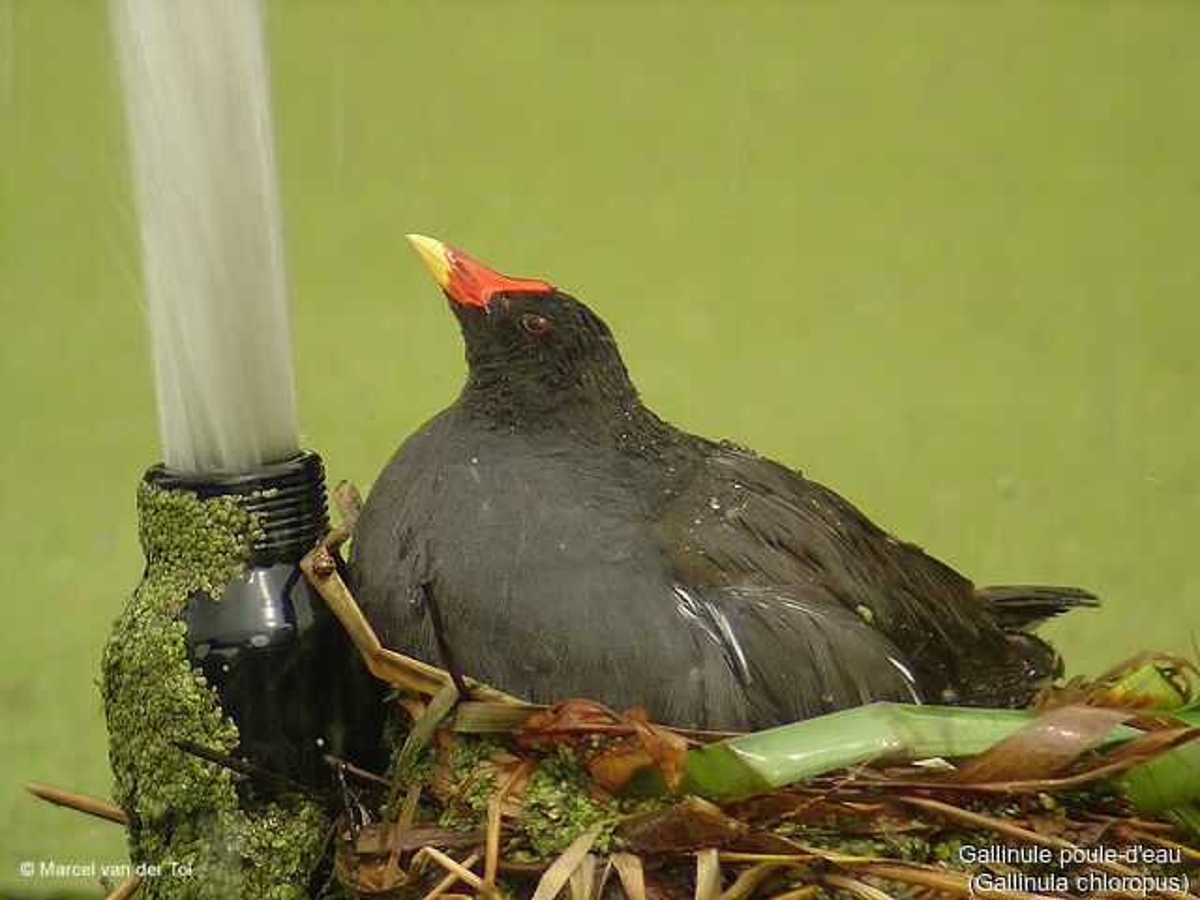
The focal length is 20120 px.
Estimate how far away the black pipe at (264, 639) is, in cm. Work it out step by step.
Endpoints: (232, 474), (317, 789)
Actual size ≈ 9.3 cm
Size in pixels = √((317 − 232)² + (789 − 474)²) = 326 px
Depth = focal length × actual size / size in pixels = 20120 × 9.3 / 326 = 574.0 cm
